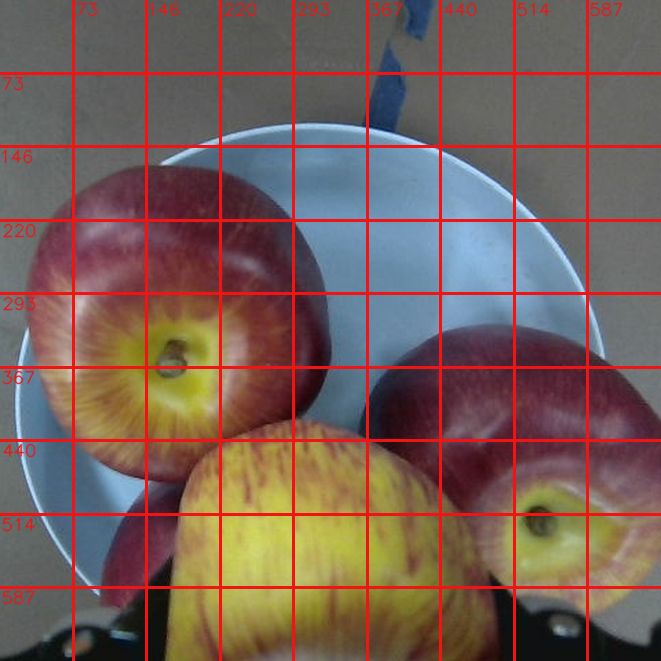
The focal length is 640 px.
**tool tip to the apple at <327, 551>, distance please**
About 63 millimeters.

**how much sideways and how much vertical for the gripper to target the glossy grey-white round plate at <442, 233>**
Jog 41 millimeters right and 84 millimeters up.

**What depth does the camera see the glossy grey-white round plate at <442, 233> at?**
About 193 millimeters.

